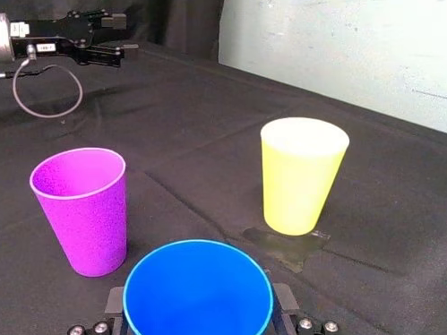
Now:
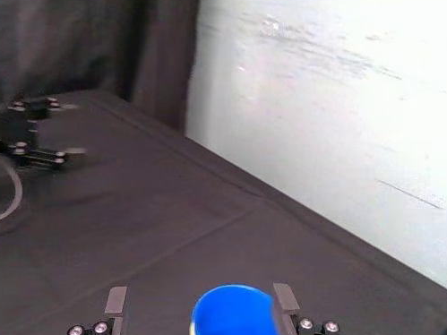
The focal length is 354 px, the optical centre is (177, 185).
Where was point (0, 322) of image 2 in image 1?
hidden
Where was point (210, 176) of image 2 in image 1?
[249, 88]
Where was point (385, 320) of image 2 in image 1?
[433, 169]
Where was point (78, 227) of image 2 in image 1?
[133, 126]
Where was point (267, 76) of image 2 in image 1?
[296, 7]
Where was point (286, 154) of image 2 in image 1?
[319, 84]
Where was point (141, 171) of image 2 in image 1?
[183, 88]
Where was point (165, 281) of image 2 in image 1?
[220, 154]
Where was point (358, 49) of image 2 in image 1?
out of view
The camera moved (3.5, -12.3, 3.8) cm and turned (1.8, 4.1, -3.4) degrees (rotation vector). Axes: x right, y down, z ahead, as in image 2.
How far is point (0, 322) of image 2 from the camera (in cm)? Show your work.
Same point in image 1: hidden, so can't triangulate
Depth by eye ~ 32.4 cm
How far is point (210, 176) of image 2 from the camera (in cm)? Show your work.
Same point in image 1: (249, 88)
Lens distortion: small
Without the rotation = (249, 88) rotated by (-1.8, -4.1, 3.4) degrees = (228, 105)
Disparity in y = 105 - 176 = -71 px
Pixels from centre = 105 - 185 = -80 px
Depth = (focal length * move down - pixels from centre * move ahead) / disparity = (354 * (-12.3) - (-80) * 3.8) / (-71) = (-4354.2 - (-304)) / (-71) = -4050.2 / (-71) = 57.0 cm
